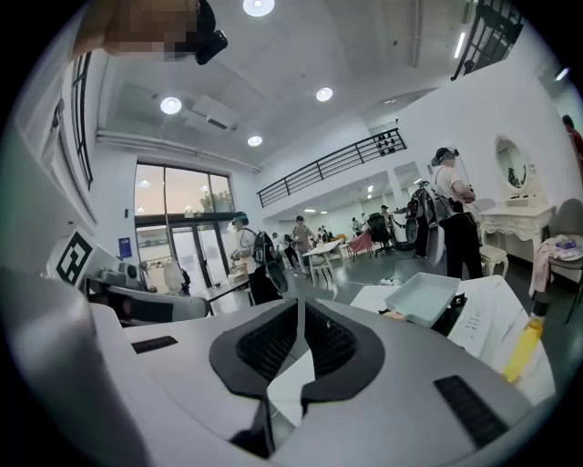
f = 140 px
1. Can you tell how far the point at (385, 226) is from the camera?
11.2 feet
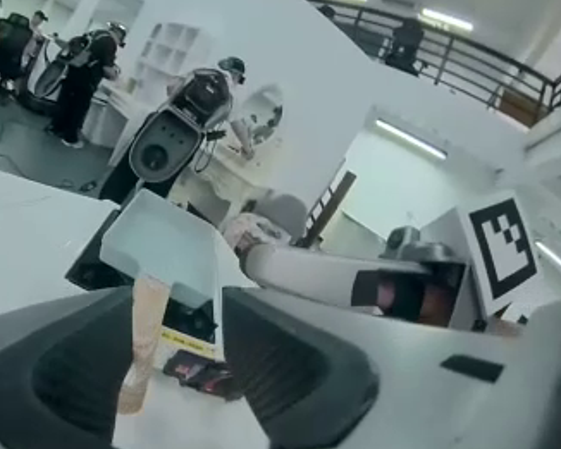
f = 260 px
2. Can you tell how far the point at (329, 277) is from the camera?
0.5 feet
